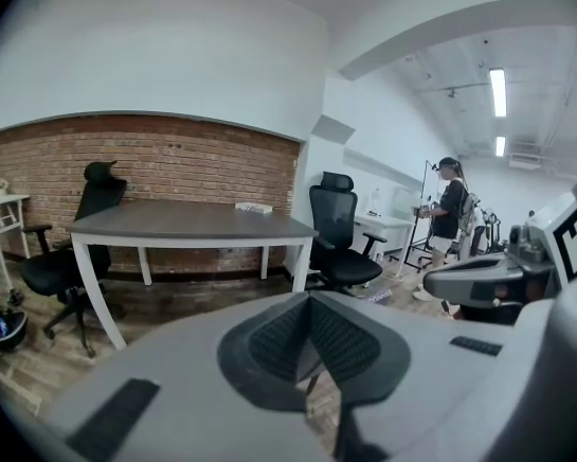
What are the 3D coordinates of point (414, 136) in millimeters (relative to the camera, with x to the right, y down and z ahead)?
(2032, -1526, 1852)

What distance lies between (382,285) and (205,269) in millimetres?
1839

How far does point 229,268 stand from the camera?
147.0 cm

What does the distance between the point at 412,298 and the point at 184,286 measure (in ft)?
7.25

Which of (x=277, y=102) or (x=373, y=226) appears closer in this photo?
(x=277, y=102)

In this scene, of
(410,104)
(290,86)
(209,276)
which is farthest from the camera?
(410,104)

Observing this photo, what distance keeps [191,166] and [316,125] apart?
1059mm

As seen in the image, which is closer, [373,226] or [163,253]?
[163,253]

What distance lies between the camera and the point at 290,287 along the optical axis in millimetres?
1515

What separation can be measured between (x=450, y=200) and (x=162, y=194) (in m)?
2.58

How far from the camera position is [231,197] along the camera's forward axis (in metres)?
1.30

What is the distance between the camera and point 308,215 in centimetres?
142.1

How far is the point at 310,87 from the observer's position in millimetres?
1103

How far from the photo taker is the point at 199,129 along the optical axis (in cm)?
102.8

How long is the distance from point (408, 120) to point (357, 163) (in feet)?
4.52

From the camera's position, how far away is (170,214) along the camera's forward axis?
2.500 feet

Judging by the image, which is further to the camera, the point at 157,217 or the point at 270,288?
the point at 270,288

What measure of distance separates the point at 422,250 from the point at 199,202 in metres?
3.91

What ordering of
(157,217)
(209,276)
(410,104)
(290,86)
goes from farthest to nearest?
(410,104) → (209,276) → (290,86) → (157,217)

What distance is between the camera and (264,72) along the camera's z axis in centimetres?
93.2

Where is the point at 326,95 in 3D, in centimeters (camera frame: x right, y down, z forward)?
(28.6, -108.9, 100.1)

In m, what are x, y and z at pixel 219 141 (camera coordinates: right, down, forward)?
(-0.565, -0.701, 1.119)

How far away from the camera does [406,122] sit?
170.6 cm
